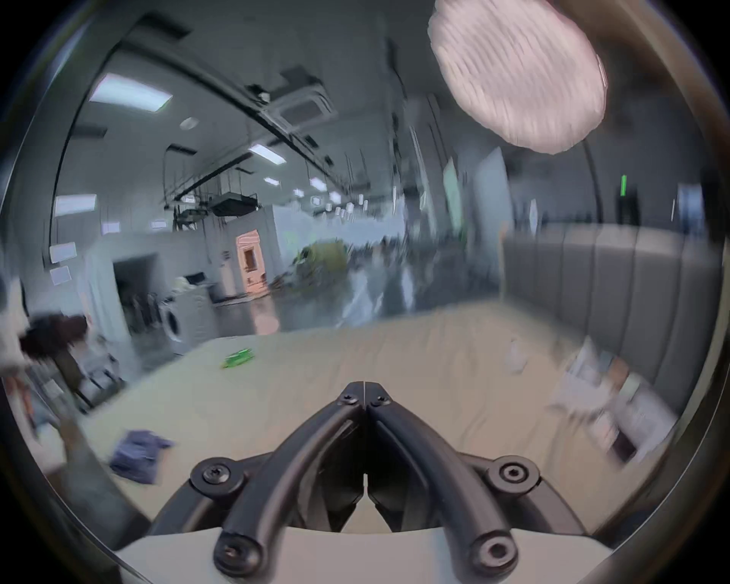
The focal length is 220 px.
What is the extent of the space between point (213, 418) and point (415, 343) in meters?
0.859

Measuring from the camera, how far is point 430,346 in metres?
0.880

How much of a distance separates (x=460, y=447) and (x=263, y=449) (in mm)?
471

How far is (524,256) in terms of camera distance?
0.818 m

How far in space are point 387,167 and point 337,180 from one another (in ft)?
5.868

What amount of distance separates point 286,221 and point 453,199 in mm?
5750

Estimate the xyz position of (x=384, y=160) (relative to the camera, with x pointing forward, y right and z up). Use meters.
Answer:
(6.568, 0.652, 4.545)

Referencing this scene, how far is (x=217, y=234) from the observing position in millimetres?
6578

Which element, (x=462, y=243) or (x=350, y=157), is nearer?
(x=462, y=243)

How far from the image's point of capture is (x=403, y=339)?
1011 millimetres

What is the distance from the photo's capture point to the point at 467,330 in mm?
971

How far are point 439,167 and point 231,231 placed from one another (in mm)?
7308

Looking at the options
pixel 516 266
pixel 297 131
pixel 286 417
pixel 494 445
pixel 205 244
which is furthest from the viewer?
pixel 205 244

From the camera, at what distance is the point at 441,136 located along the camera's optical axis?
5.053 metres

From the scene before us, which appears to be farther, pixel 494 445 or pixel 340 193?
pixel 340 193

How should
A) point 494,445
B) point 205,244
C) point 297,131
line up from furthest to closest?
point 205,244 → point 297,131 → point 494,445

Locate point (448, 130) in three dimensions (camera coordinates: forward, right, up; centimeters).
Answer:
(496.7, 250.0, 485.0)

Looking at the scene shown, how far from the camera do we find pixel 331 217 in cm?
710.9

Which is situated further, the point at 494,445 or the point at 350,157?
the point at 350,157

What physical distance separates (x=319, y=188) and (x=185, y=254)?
5.307 metres

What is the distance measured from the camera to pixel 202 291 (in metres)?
2.427

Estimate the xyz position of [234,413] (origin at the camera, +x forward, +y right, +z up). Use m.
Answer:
(0.548, -0.424, -0.393)

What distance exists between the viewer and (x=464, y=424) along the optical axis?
17.10 inches
